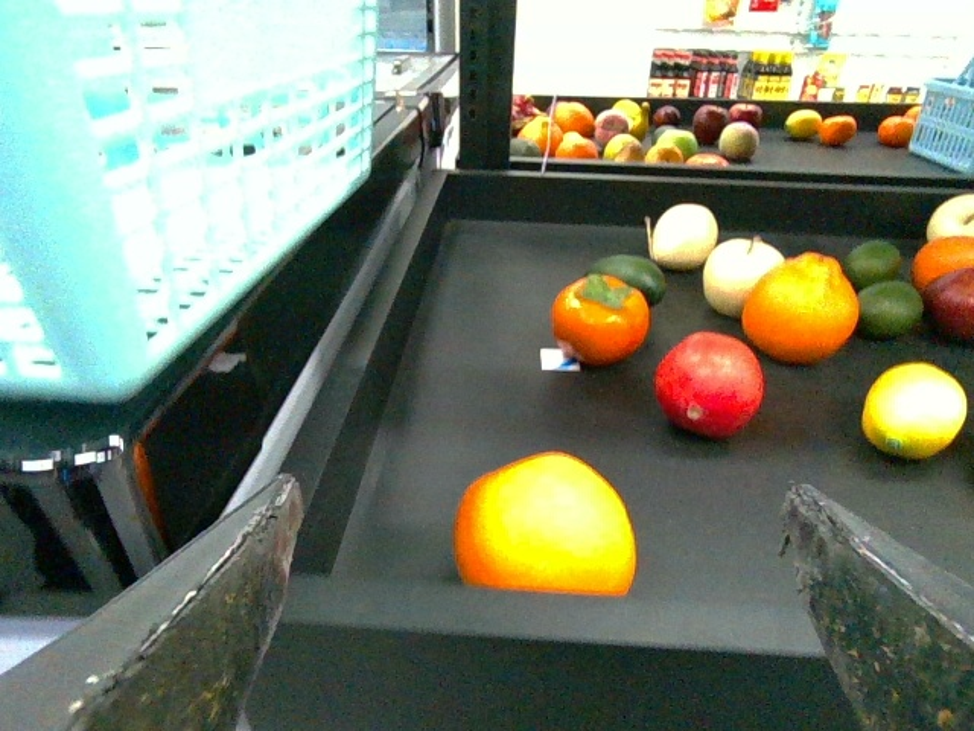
The large orange fruit seen at (547, 526) lies to the gripper's right.
Measured in the wrist cam image, the large orange fruit seen at (547, 526)'s vertical distance from the end effector's aim line is 15.0 centimeters down.
Counting only the direction the gripper points, the large orange fruit seen at (547, 526) is ahead of the jaw tips by 14.8 centimeters.
